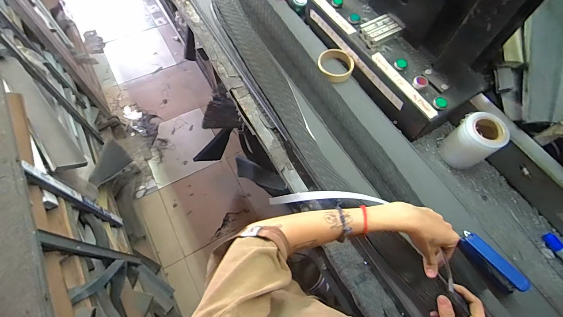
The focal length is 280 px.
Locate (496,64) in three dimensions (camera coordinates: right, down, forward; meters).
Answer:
(0.457, -0.200, 0.593)

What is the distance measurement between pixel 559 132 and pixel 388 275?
0.41 metres

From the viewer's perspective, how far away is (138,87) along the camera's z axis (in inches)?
75.16

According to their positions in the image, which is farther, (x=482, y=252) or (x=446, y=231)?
(x=482, y=252)

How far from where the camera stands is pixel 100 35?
2.29 meters

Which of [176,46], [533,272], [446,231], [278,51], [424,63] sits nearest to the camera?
[446,231]

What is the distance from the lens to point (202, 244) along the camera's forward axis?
152.1cm

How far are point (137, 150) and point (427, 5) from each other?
1.72 meters

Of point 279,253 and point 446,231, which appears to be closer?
point 279,253

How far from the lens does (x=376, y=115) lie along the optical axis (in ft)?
2.08

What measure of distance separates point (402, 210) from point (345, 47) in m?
0.47

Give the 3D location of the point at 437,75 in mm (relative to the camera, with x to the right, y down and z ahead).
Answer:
(338, -180, 604)

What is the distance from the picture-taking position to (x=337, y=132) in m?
0.62

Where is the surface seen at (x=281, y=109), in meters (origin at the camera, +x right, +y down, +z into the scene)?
(0.000, -0.110, 0.621)

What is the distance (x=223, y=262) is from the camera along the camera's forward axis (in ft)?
1.10

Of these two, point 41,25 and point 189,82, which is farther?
point 189,82

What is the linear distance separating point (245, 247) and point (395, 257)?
279 millimetres

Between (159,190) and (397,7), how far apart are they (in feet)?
4.90

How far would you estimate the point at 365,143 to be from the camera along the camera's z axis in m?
0.60

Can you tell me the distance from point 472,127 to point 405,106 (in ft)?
0.44

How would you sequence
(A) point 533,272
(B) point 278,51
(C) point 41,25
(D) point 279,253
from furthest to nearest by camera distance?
(C) point 41,25 → (B) point 278,51 → (A) point 533,272 → (D) point 279,253

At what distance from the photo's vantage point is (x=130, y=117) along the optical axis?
186.6 cm

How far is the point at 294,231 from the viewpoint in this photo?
1.248 ft
